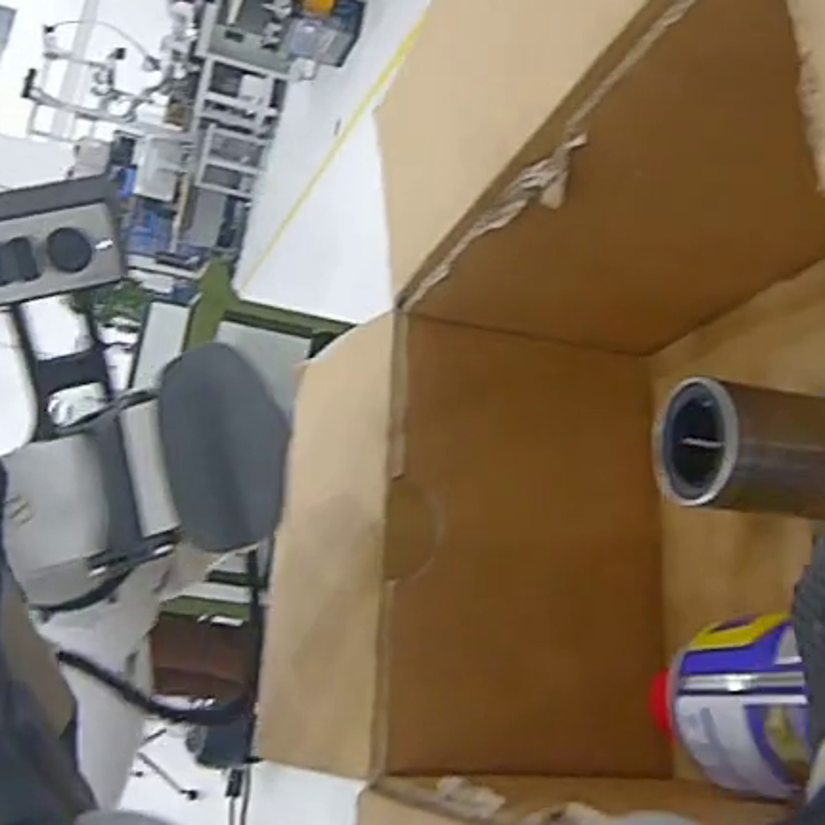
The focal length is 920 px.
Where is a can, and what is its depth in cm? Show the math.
Position in the image: (735, 699)
Edges: (721, 622), (746, 797)
Apparent size = √((746 − 721)² + (797 − 622)²) = 177 px
Actual size ≈ 5.9 cm
Distance from the camera = focal length × actual size ÷ apparent size = 920 × 5.9 ÷ 177 = 30.7 cm
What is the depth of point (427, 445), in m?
0.490
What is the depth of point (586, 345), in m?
0.537
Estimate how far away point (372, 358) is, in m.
0.516
